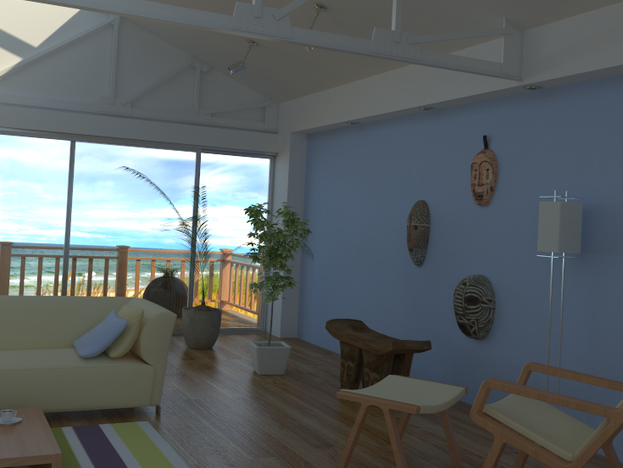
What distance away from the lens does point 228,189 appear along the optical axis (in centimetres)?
819

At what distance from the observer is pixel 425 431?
4696mm

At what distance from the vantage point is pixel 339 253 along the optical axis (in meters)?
7.35

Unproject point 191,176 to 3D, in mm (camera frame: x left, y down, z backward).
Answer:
(1276, -608, -7953)

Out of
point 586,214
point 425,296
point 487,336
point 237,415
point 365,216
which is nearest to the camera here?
point 586,214

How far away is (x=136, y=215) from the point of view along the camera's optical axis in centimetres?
772

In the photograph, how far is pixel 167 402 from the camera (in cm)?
508

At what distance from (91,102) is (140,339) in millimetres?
3623

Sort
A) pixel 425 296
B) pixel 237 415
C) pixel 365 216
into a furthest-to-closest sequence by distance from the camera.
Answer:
1. pixel 365 216
2. pixel 425 296
3. pixel 237 415

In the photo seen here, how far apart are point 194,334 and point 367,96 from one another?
8.91ft

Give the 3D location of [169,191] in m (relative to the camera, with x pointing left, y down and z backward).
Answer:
(1.49, -0.45, -7.86)

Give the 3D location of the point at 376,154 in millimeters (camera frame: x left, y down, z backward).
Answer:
(-591, -718, -6781)

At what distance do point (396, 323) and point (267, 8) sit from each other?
3236mm

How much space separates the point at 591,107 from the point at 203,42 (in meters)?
4.12

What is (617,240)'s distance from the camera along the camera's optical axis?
4316 millimetres

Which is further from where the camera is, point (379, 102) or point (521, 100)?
point (379, 102)

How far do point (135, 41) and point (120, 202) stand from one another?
1656 mm

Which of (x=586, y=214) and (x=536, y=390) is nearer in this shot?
(x=536, y=390)

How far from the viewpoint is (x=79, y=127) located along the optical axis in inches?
290

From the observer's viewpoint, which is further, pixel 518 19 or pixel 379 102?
pixel 379 102

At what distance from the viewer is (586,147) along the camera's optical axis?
14.9ft

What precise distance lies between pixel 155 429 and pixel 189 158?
4.02 metres

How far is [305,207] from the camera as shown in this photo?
26.5 feet
